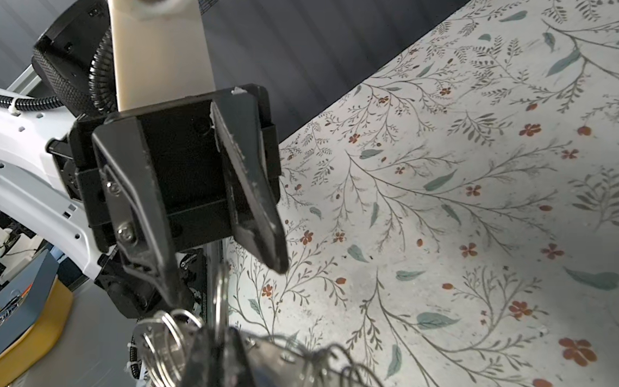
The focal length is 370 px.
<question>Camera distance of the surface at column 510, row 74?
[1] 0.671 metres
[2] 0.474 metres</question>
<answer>[2]</answer>
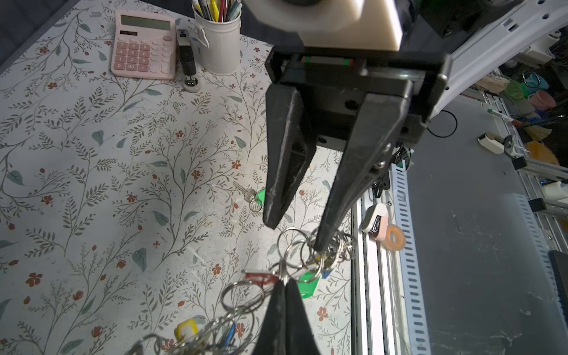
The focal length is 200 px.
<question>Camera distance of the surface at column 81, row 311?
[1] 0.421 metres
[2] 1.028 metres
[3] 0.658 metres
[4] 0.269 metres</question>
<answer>[4]</answer>
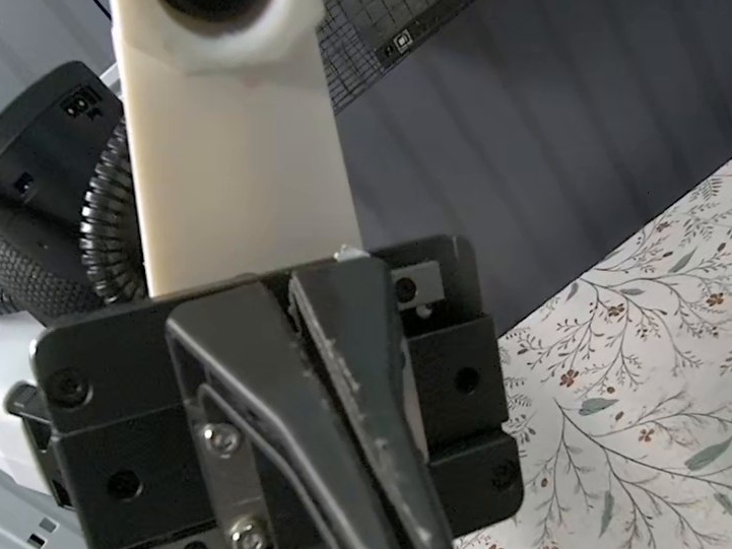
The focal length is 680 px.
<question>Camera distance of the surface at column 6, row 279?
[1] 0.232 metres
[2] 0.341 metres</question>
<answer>[1]</answer>
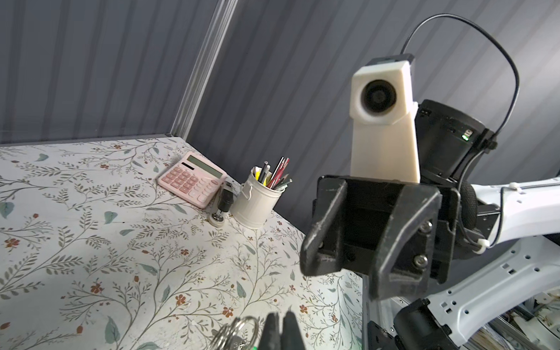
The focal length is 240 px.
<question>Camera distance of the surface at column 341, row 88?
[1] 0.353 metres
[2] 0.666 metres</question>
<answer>[2]</answer>
